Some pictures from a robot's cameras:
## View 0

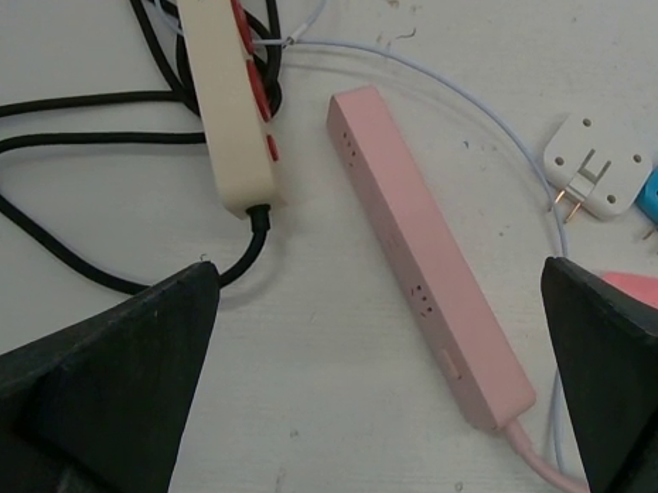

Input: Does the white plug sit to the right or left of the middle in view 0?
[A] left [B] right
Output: B
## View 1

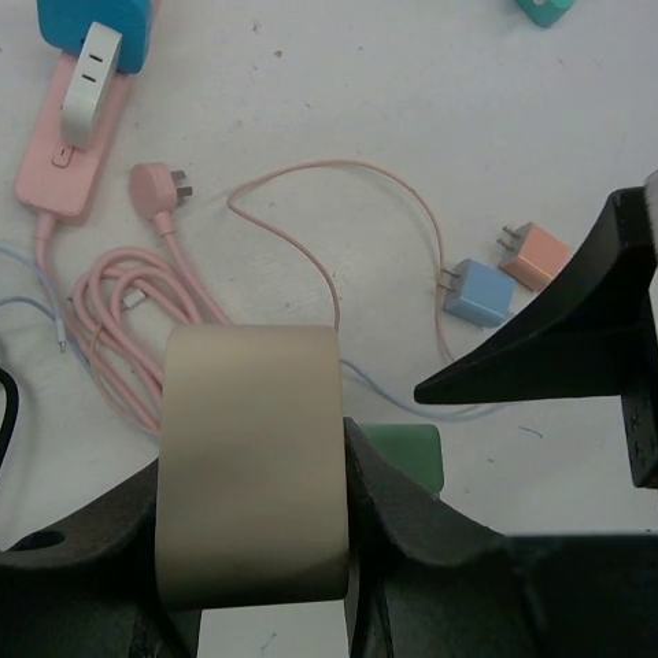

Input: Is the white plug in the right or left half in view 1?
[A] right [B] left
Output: B
